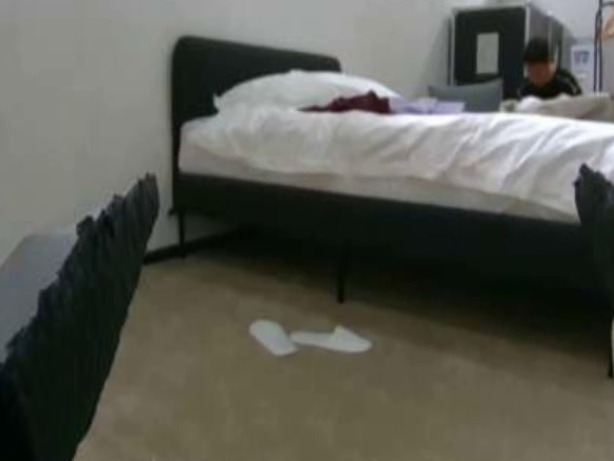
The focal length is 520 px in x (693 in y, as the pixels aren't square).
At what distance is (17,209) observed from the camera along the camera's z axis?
1960 millimetres

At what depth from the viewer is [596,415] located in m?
1.283

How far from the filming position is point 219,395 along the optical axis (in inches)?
55.10

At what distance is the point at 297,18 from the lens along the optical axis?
10.327ft

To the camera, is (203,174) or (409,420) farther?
(203,174)

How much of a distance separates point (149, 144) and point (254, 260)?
635 millimetres

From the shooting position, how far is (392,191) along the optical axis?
178.8 centimetres

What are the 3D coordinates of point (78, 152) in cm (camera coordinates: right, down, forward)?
(-92.7, -23.9, 212.7)

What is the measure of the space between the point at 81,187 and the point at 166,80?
55.2 centimetres

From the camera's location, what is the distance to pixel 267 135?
2113 mm

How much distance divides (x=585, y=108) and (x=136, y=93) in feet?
6.448

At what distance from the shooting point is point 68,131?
2083 mm

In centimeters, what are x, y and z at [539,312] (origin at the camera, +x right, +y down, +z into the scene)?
(87.1, 22.9, 189.6)

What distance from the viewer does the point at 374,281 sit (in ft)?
7.279

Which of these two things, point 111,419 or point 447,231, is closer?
point 111,419

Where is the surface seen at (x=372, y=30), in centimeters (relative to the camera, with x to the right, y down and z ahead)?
(50.5, -114.7, 386.1)

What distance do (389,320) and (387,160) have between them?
43.0cm

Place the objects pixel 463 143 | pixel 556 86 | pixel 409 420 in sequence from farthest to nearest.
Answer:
1. pixel 556 86
2. pixel 463 143
3. pixel 409 420

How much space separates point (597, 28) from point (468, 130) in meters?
2.785

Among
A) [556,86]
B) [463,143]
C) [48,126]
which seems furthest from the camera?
[556,86]

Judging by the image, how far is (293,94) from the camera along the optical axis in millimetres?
2424

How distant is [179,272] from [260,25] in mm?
1189
